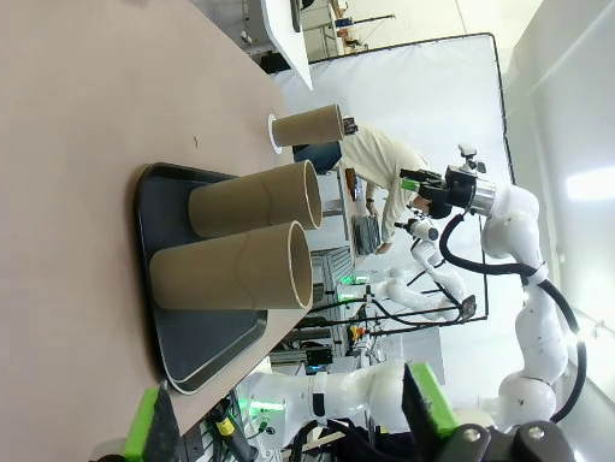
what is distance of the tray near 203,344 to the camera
52.8 cm.
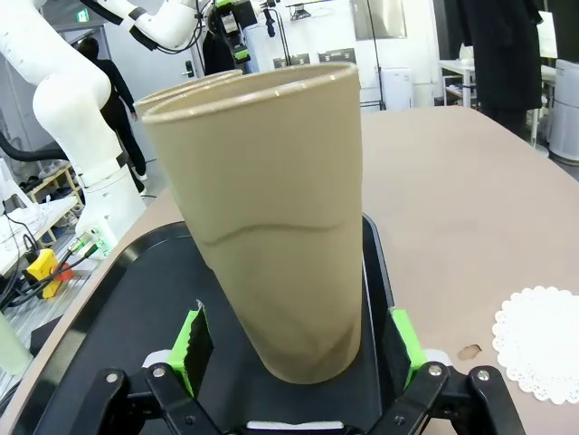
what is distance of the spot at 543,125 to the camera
233.3 cm.
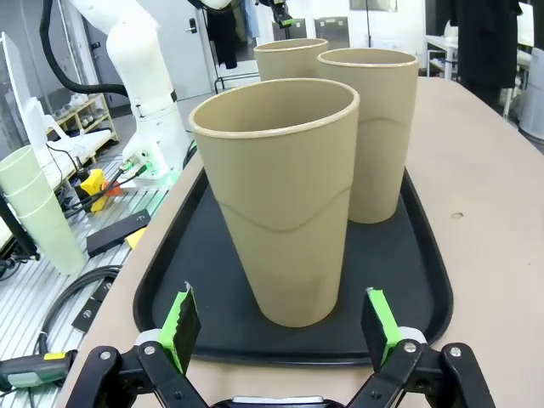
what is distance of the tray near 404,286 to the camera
23.0 cm.
